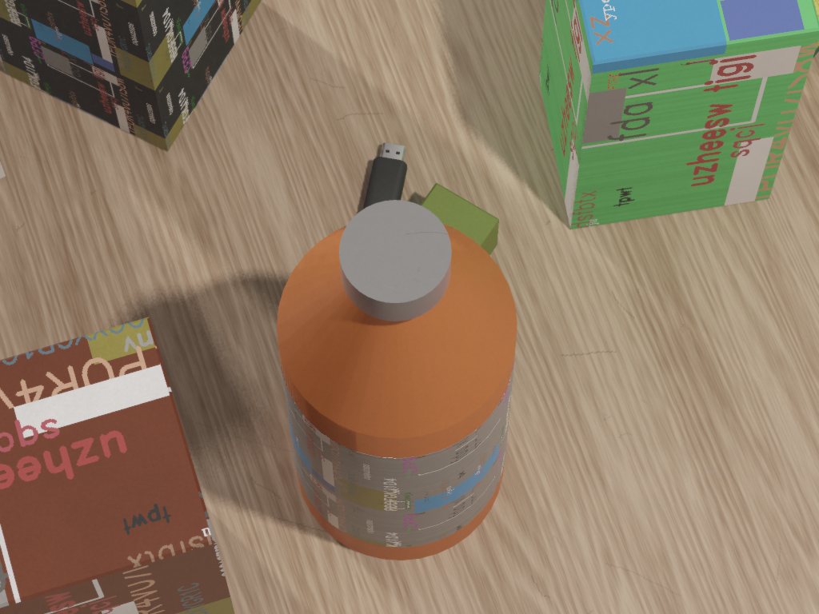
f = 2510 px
Give the 3D distance separating the bottle at (397,380) and the plug at (387,175).
~18.0 cm.
Give the 3D distance separating the spot at (797,584) and the spot at (497,364).
~16.4 cm.
Give the 3D distance separating the spot at (72,274) and the spot at (637,584).
~21.9 cm.
